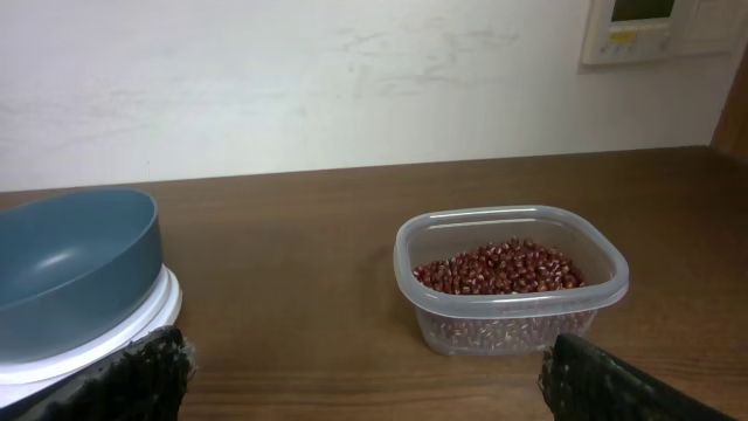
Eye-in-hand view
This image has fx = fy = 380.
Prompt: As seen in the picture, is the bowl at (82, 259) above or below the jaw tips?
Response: Above.

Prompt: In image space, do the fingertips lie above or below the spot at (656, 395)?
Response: Above.

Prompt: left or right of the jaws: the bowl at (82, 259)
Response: Left.

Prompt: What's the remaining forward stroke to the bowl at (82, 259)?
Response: 231 millimeters.

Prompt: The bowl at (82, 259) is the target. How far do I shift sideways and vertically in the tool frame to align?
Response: Left: 275 millimeters, down: 119 millimeters.

